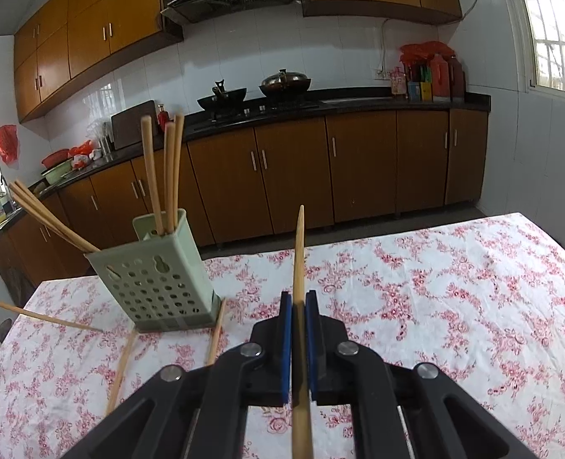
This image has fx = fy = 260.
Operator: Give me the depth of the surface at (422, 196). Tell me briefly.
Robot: It's about 1.50 m away.
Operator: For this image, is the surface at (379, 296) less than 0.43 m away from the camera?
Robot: yes
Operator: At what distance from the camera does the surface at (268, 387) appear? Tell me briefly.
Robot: About 0.07 m from the camera.
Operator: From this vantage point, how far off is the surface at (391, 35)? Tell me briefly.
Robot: About 1.43 m.
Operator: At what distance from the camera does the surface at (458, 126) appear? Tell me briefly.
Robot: It's about 1.25 m away.
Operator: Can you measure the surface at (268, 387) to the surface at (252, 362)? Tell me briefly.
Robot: approx 0.01 m
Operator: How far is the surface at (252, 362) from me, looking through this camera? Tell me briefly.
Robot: Approximately 0.07 m.
